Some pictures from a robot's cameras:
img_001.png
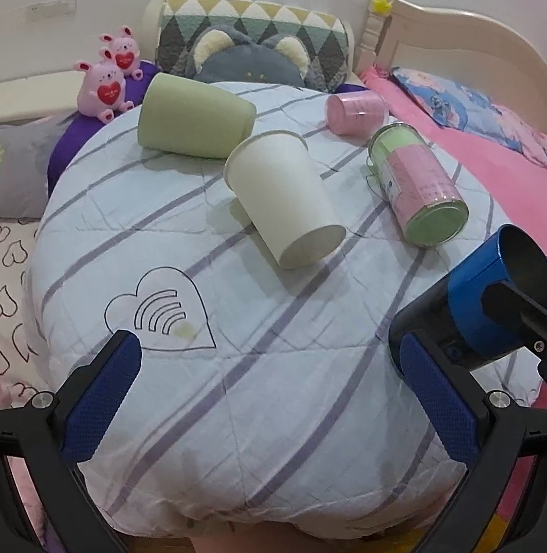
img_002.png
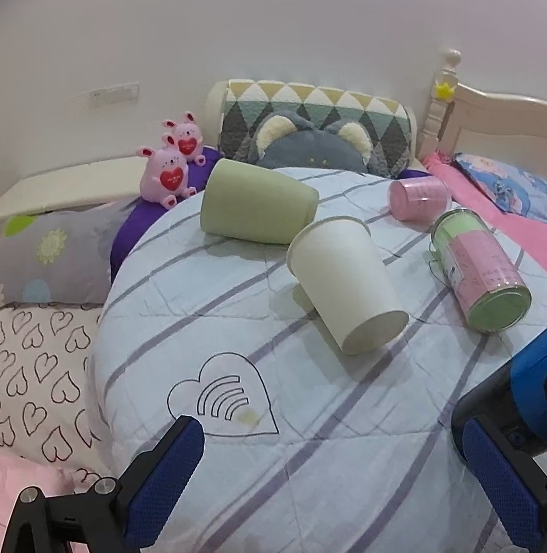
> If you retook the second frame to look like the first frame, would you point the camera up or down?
down
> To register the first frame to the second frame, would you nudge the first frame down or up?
down
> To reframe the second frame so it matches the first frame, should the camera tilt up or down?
down
